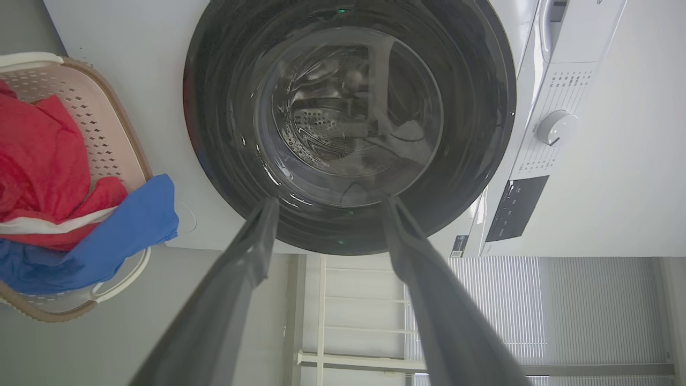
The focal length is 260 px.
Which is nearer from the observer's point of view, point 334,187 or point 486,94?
point 486,94

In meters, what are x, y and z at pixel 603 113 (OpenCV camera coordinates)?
(0.438, -0.120, 0.416)

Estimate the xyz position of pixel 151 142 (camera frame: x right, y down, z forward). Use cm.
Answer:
(-34.5, -8.0, 47.6)

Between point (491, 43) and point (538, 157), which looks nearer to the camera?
point (491, 43)

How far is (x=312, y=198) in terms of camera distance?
516 millimetres

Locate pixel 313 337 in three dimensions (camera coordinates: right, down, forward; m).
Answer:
(-0.211, 1.178, 2.029)

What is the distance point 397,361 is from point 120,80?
85.64 inches

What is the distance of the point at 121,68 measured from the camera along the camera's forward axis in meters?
0.41

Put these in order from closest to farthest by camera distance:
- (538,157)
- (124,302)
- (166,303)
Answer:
(538,157) → (124,302) → (166,303)

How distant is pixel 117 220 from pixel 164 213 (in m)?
0.07

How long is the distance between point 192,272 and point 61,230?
0.51m

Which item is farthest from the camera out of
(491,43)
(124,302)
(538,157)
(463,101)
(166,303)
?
(166,303)

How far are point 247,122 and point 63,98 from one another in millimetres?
255

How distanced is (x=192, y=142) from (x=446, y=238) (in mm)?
512

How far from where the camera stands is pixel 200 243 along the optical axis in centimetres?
62.1

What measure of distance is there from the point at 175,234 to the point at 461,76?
0.52 m

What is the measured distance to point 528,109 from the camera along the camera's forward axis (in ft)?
1.34

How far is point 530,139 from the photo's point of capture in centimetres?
43.6

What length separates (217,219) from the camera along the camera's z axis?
571mm

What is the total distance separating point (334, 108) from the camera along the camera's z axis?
1.509 ft

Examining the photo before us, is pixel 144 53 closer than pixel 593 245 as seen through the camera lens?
Yes

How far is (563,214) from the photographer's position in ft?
1.77

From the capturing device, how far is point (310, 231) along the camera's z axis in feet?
1.70
